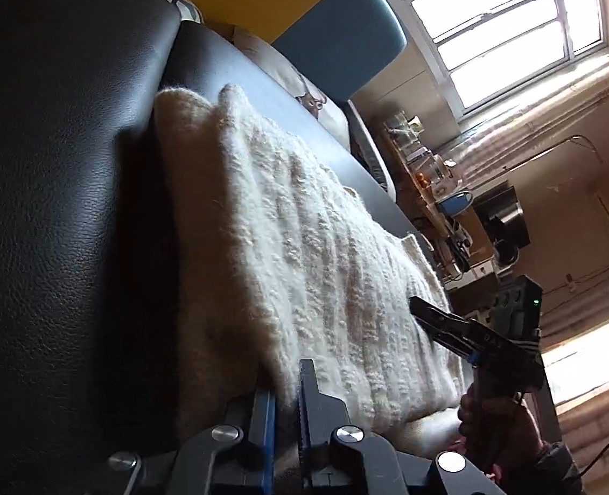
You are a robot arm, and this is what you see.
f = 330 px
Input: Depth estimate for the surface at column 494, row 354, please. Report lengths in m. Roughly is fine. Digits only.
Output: 0.26
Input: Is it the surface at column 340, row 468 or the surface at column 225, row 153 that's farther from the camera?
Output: surface at column 225, row 153
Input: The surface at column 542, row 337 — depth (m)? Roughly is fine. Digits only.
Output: 2.40
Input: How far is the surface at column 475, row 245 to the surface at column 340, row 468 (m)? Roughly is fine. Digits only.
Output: 2.51
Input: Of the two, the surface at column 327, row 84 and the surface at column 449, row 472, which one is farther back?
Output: surface at column 327, row 84
